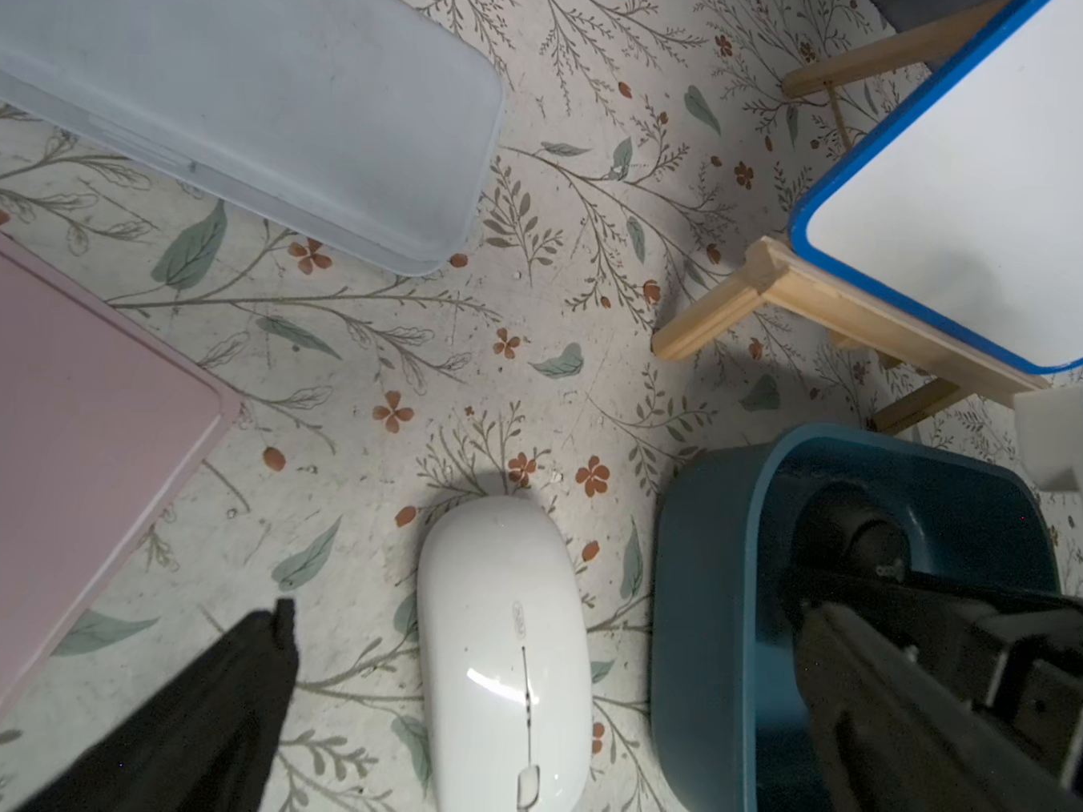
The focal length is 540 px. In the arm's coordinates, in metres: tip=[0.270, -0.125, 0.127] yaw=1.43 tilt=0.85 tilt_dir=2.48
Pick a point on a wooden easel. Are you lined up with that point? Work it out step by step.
Wooden easel: at (729, 308)
Where the gripper would land if lowered straight down: (381, 556)
Offset right in the picture: about 0.133 m
Offset up in the picture: about 0.093 m
Picture right, in the arm's axes = (cos(yaw), sin(yaw)) = (cos(1.43), sin(1.43)) = (0.140, 0.990)
Picture up, in the arm's axes = (-sin(yaw), cos(yaw)) = (-0.990, 0.140)
Move = offset right * picture right + offset up * picture up = 0.133 * (0.140, 0.990) + 0.093 * (-0.990, 0.140) = (-0.073, 0.145) m
Goal = tip + move = (0.270, -0.125) + (-0.073, 0.145) = (0.197, 0.020) m
Distance to move = sqrt((-0.073)^2 + 0.145^2) = 0.162 m
Lined up (within 0.02 m)? 0.162 >= 0.02, so no
